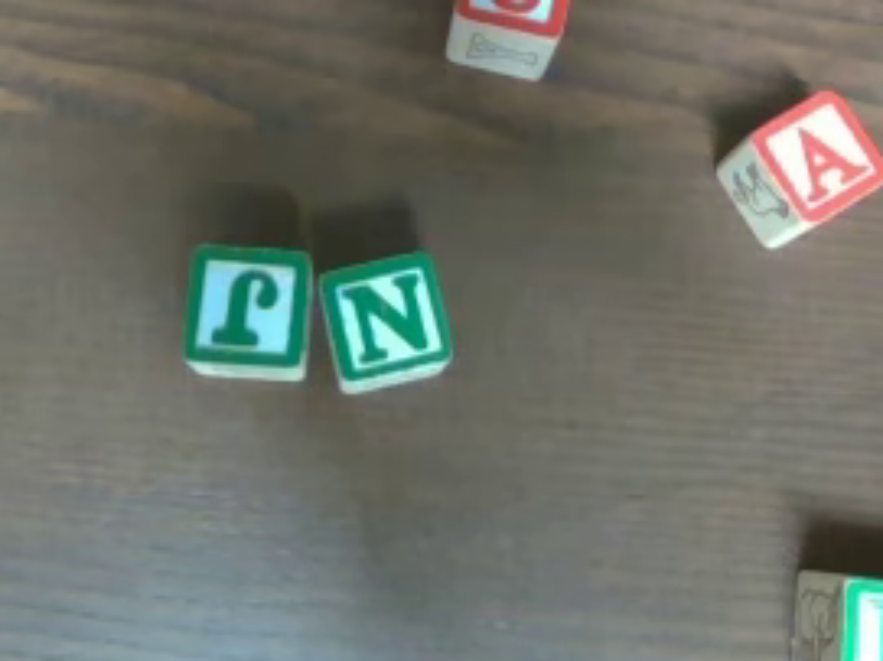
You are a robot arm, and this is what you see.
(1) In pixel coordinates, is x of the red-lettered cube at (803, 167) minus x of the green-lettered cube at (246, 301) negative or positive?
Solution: Positive.
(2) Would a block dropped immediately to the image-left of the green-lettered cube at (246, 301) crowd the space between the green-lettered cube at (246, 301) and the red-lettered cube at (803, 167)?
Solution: No.
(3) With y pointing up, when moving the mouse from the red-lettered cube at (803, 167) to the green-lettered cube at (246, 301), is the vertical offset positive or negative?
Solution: Negative.
